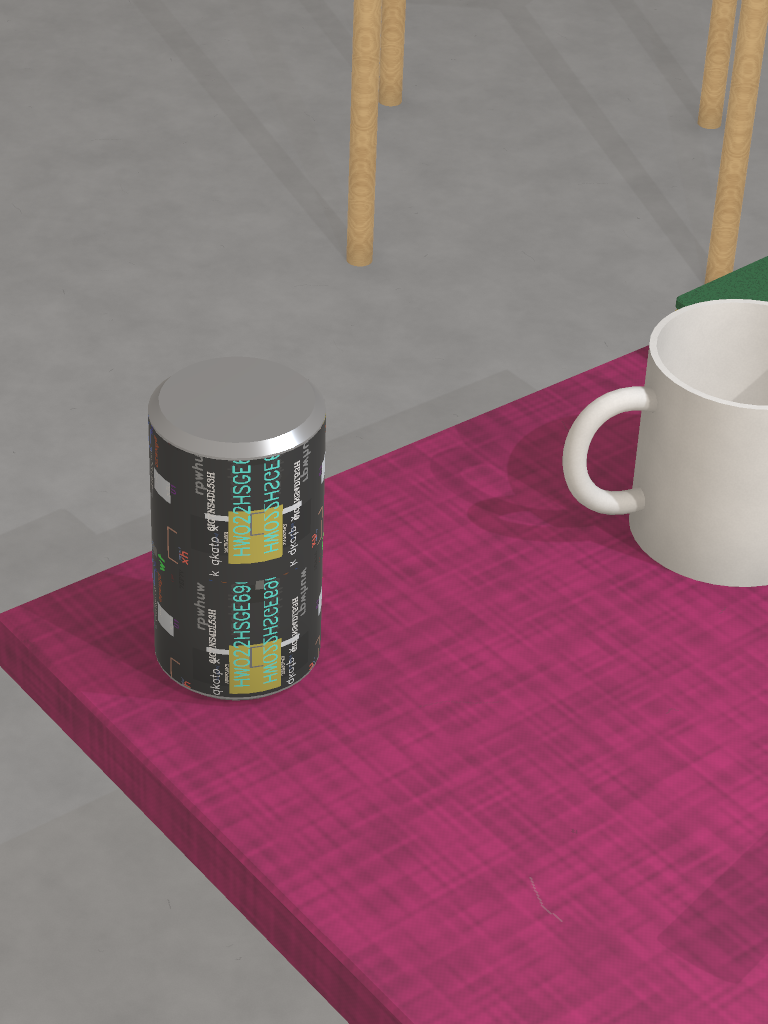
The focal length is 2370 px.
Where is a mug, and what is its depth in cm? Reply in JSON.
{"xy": [693, 445], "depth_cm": 96.4}
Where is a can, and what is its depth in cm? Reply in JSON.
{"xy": [237, 526], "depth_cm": 87.2}
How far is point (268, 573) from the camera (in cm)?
88.8
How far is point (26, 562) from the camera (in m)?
2.079
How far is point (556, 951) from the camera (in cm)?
82.5
